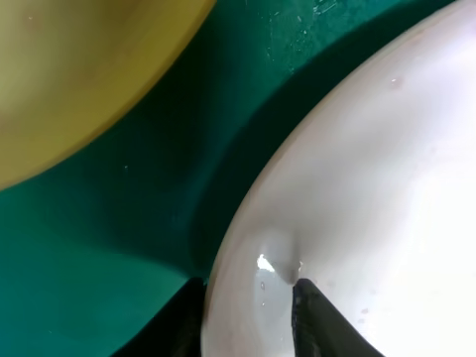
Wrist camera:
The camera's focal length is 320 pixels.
(1) Can you confirm the jaws are lined up with the tray @ (80,248) to within 0.021 meters?
Solution: no
(2) side-to-side offset of the white plate @ (427,197) from fingertips
Solution: right by 0.052 meters
(3) To point directly at the white plate @ (427,197), which way does the arm need to shift in the wrist camera view, upward or downward?
Solution: up
(4) Need depth of the white plate @ (427,197) from the camera.
Solution: around 0.093 meters
